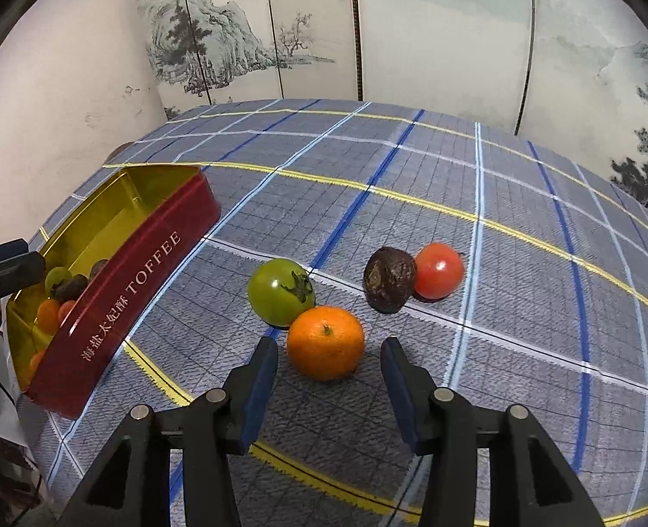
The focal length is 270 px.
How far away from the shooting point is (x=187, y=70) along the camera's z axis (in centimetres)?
106.6

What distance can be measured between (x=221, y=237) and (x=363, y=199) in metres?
0.13

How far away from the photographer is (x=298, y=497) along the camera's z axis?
0.09 m

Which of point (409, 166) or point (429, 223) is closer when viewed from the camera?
point (429, 223)

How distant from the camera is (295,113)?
42.2 cm

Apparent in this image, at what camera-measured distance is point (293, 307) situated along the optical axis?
134 millimetres

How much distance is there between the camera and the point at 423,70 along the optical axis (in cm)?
57.8

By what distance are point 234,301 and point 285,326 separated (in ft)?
0.15

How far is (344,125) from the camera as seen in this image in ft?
1.17

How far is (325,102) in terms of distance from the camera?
0.46 metres

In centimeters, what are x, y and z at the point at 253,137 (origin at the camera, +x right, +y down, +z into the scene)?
(-10.6, -19.0, 36.1)

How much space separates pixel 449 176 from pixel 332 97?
77.9 centimetres

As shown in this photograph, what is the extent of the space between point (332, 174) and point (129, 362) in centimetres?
24.5

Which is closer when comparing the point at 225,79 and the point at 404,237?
the point at 404,237

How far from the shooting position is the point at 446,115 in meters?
0.39

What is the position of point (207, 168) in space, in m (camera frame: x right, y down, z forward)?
(-0.150, -0.125, 0.308)

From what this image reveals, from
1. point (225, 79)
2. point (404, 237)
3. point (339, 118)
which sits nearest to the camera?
point (404, 237)

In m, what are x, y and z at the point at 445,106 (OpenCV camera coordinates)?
(0.357, -0.468, 0.633)

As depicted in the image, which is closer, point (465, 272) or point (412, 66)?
point (465, 272)

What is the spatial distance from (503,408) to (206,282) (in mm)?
208

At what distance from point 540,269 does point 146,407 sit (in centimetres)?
25.3

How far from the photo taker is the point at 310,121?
1.255 feet

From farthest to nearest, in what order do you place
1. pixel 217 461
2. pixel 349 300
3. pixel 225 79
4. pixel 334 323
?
pixel 225 79
pixel 349 300
pixel 334 323
pixel 217 461
